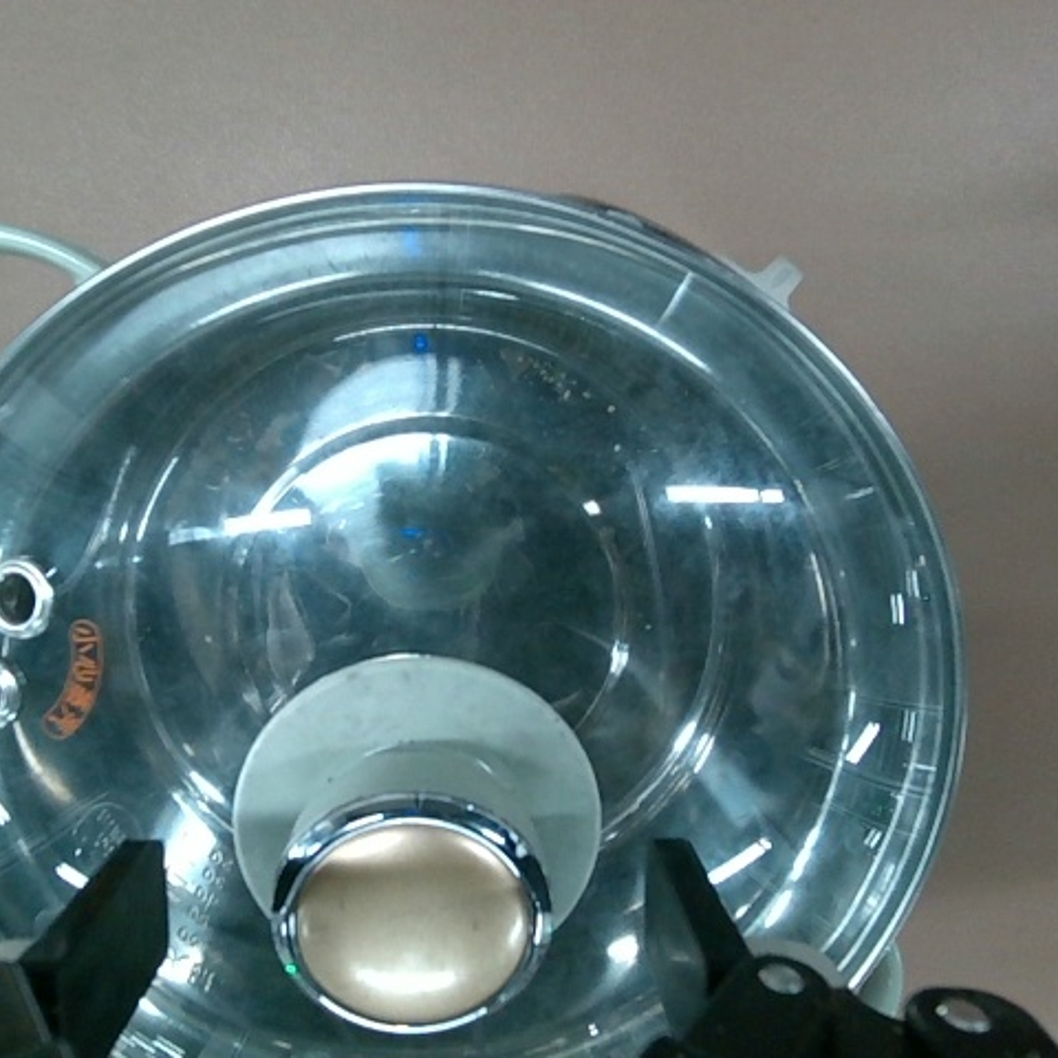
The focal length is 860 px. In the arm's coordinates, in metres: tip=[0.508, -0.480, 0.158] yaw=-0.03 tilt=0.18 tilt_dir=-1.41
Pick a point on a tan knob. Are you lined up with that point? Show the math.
Tan knob: pixel (413, 924)
Spot straight below the gripper: (407, 861)
Gap right in the picture ≈ 0.003 m
Gap up in the picture ≈ 0.010 m (measured parallel to the ground, though from here the point appears below the landing spot)
Picture right, in the arm's axes = (cos(yaw), sin(yaw)) = (cos(-0.03), sin(-0.03)) = (1.000, -0.030)
Picture up, in the arm's axes = (-sin(yaw), cos(yaw)) = (0.030, 1.000)
Move = gap right × picture right + gap up × picture up = 0.003 × (1.000, -0.030) + 0.010 × (0.030, 1.000) = (0.003, 0.010) m
Goal = tip + move = (0.508, -0.480) + (0.003, 0.010) = (0.511, -0.470) m
Length of the move = √(0.003² + 0.010²) = 0.010 m
Lined up (within 0.02 m)? 0.010 < 0.02, so yes
